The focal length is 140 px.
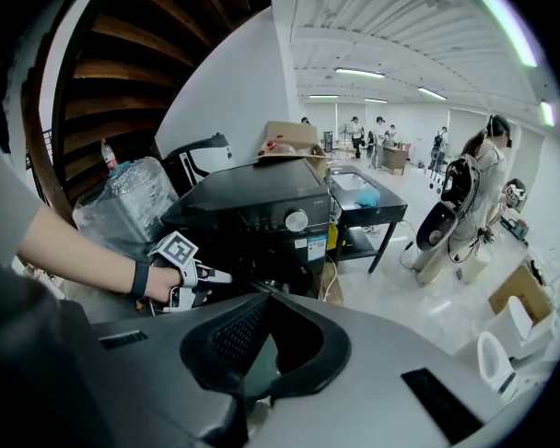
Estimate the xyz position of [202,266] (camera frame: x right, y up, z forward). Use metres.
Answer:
(-0.175, -0.097, 0.281)

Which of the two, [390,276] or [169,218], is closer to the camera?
[169,218]

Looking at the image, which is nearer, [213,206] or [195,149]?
[213,206]

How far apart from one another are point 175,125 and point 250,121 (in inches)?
35.77

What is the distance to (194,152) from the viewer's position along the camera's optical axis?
998 mm

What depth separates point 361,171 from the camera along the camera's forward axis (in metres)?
1.35

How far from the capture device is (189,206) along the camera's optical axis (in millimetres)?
433

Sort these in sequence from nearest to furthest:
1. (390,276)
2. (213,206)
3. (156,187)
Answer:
(213,206) → (156,187) → (390,276)

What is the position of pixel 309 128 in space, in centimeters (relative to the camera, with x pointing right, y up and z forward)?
(33.5, 104.2, 134.0)

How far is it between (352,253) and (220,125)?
6.125 ft

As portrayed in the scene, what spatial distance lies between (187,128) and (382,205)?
79.99 inches

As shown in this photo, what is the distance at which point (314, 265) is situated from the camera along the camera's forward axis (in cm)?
51.6

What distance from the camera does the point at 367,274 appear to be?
129.3 cm

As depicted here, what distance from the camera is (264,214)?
0.38 m

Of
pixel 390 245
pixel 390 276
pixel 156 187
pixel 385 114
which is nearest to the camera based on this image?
pixel 156 187

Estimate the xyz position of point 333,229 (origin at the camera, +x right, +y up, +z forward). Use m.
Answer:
(0.522, -0.058, 1.309)

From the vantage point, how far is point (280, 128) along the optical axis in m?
1.32

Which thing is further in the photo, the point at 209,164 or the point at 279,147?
the point at 209,164

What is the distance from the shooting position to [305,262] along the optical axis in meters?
0.50

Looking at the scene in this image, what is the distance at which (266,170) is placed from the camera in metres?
0.64

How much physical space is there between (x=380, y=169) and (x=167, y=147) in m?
4.94

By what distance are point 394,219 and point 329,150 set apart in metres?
5.35

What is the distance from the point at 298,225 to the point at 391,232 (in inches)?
39.46
